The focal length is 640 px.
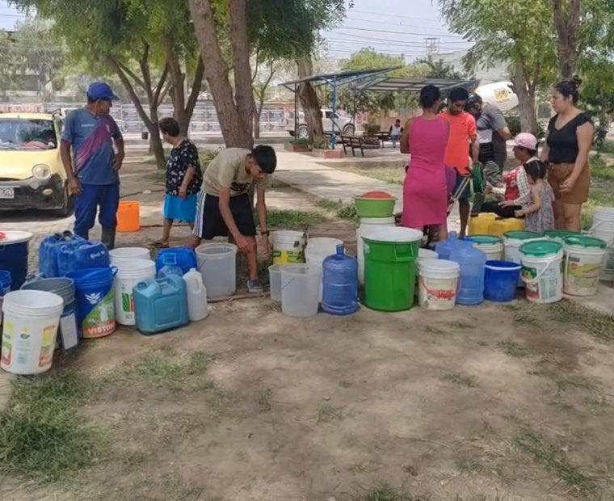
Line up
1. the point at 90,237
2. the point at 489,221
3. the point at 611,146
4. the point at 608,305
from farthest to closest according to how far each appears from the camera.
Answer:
the point at 611,146, the point at 90,237, the point at 489,221, the point at 608,305

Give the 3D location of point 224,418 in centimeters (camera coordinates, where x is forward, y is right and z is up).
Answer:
(336, -44, -89)

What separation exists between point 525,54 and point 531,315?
16933mm

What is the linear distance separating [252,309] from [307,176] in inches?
396

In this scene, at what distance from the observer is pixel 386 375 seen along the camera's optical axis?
152 inches

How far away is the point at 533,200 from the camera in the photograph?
5.94 meters

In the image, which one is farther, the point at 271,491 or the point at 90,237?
the point at 90,237

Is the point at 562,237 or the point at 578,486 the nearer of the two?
the point at 578,486

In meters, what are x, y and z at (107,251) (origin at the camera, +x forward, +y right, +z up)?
(4.81, -1.50, -0.01)

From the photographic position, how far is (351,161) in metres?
18.7

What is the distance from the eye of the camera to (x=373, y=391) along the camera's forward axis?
12.0ft

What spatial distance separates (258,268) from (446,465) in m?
3.49

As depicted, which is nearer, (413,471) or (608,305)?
(413,471)

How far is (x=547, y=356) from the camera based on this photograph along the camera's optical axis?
4.18m

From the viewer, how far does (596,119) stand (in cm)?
2514

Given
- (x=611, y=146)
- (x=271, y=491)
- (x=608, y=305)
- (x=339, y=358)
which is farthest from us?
(x=611, y=146)

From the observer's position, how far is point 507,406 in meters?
3.50

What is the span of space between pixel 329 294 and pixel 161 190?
8326 millimetres

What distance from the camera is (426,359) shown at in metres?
4.10

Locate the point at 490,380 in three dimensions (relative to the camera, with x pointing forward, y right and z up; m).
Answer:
(3.81, 1.10, -0.77)

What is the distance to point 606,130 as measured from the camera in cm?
2447

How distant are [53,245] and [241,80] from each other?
10.1ft

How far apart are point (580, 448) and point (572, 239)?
8.48 ft
